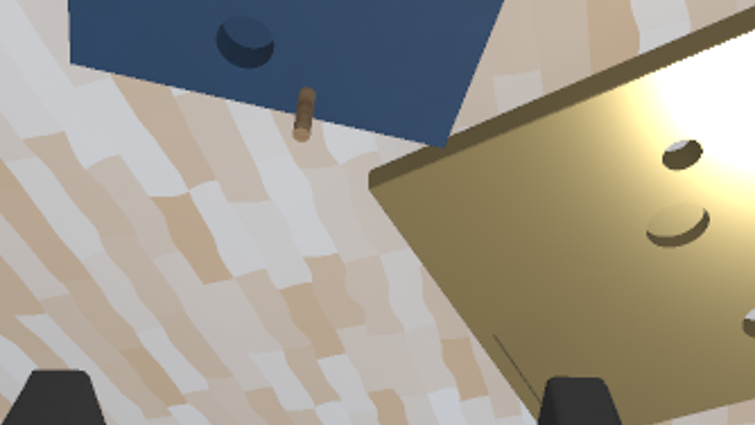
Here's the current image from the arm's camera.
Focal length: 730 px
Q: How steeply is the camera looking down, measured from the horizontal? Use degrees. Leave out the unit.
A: 48
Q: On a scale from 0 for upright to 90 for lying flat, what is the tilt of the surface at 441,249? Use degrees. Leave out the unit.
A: 90
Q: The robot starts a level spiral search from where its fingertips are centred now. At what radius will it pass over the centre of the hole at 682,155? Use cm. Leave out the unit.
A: 12.4
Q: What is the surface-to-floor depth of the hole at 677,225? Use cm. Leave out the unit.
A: 0.6
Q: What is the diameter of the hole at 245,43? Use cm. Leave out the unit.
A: 1.7
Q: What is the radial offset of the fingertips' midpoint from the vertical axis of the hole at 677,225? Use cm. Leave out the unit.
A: 14.7
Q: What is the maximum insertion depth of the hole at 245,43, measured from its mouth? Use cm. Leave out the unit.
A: 1.2
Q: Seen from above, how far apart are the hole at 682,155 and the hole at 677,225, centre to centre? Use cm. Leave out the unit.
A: 3.4
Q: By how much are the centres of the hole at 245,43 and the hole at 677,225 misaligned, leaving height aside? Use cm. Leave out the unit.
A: 17.1
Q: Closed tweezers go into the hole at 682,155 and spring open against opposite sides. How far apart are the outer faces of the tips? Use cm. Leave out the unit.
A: 1.4
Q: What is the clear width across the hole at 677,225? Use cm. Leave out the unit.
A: 2.3
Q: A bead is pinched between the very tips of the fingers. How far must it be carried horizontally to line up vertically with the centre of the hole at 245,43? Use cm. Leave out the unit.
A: 3.2
